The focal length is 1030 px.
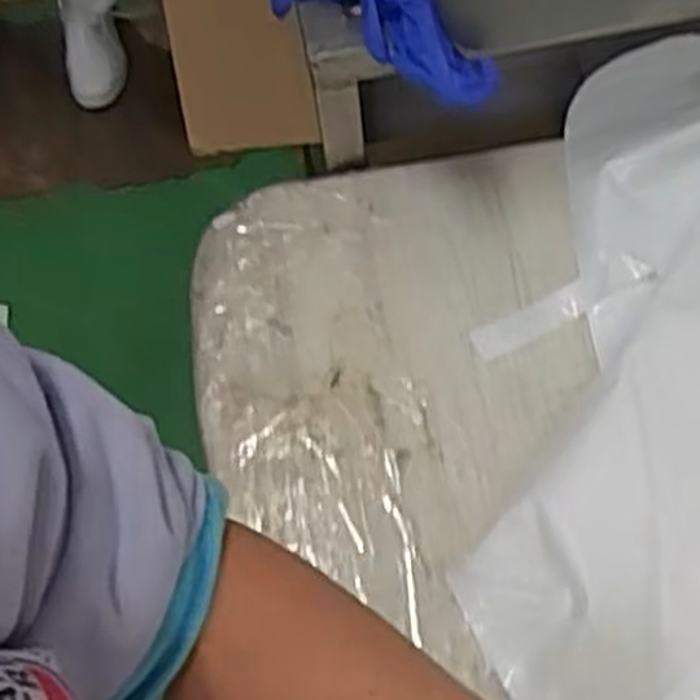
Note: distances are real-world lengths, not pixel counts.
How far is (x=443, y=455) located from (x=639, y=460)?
0.358 feet

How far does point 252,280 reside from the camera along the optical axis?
24.33 inches

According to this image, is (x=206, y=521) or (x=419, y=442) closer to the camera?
(x=206, y=521)

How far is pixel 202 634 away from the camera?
1.096 feet

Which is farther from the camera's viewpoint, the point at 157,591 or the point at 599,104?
the point at 599,104

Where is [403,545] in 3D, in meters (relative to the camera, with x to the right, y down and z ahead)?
(0.030, 0.105, 0.565)

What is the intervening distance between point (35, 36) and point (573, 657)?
4.833 ft

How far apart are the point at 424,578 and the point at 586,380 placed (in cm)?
14.3

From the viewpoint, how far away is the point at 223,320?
61.1 centimetres

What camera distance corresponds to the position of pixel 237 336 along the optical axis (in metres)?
0.608

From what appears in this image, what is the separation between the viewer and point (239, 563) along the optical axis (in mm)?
347

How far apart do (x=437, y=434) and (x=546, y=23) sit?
231mm

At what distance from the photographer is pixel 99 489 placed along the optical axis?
30.4 cm

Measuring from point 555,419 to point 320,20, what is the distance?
257 millimetres

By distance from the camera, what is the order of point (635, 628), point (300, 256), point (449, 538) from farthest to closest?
1. point (300, 256)
2. point (449, 538)
3. point (635, 628)

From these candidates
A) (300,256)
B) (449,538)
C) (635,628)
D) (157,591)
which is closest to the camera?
(157,591)

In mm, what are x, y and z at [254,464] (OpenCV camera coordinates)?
(-51, 62, 568)

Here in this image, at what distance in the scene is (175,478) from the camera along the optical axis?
12.85 inches

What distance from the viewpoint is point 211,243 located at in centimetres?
62.7

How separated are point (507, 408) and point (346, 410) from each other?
90 mm

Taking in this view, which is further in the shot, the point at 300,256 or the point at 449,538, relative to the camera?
the point at 300,256

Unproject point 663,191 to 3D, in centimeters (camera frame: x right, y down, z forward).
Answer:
(18.5, -9.4, 59.7)

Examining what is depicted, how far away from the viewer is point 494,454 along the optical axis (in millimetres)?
567
